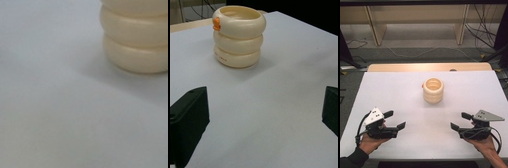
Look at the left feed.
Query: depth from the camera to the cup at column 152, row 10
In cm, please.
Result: 23.8 cm
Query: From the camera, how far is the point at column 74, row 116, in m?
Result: 0.256 m
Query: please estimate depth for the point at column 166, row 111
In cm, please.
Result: 24.7 cm
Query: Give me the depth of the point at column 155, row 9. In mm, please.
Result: 237 mm
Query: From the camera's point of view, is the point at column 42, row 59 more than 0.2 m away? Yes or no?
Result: Yes
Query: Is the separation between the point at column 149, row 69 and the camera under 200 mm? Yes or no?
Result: No
